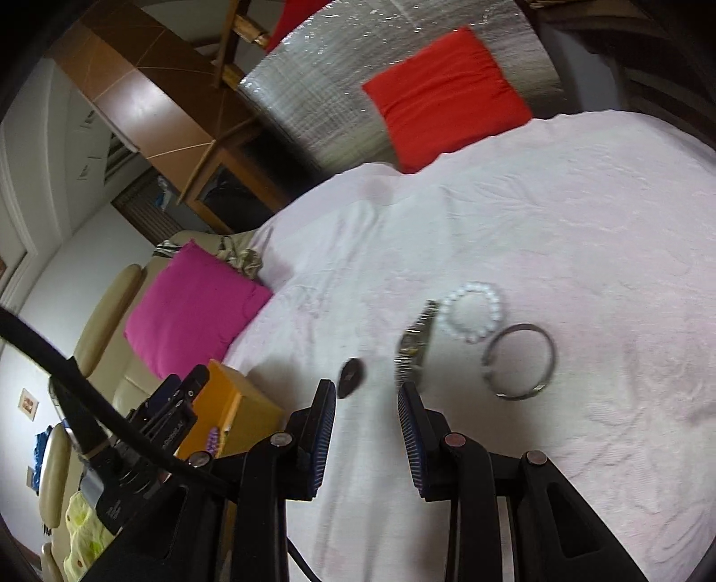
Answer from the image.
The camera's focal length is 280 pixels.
distance the watch at (414,345) and the surface at (417,247)
0.161 meters
Taking the surface at (417,247) as the reference, how far behind it is the surface at (391,237) in depth?
0.072 meters
Would the surface at (202,113) be farther from the viewpoint than the surface at (478,230)?
yes
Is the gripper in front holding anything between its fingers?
No, nothing
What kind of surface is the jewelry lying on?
A white cloth or sheet
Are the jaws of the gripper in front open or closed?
Open
Is the watch at (414,345) in excess of 0.5 meters from the lens?
no
